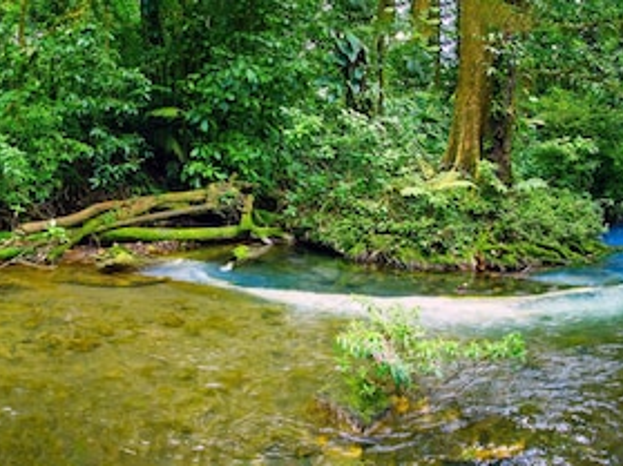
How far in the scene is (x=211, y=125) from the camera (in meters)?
12.0

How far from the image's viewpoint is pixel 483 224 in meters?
11.4

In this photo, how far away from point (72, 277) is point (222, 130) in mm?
4017

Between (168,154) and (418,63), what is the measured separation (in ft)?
28.5

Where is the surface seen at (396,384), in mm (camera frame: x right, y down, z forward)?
(495, 882, 5021)

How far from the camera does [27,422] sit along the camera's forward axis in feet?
15.4

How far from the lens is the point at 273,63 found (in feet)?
38.9

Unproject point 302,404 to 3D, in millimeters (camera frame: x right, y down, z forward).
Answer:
(-50, 1015, 5133)

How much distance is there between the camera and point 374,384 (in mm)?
5066

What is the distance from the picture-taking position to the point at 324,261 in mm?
10840

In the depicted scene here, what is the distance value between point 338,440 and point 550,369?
6.67 ft

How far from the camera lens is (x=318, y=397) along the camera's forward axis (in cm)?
511

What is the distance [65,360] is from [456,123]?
8232 mm

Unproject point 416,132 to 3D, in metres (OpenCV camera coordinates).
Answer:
(1.86, -1.78, 15.28)

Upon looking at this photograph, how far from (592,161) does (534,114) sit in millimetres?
1965

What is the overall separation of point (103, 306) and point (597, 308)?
446 cm

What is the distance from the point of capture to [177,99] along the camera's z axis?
1215cm

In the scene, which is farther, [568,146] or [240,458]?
[568,146]

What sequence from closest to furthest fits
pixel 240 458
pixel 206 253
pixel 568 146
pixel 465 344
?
pixel 240 458 → pixel 465 344 → pixel 206 253 → pixel 568 146

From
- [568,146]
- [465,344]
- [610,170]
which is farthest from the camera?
[610,170]

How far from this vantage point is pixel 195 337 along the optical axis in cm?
656

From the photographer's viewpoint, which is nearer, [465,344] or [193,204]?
[465,344]

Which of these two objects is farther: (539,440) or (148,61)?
(148,61)
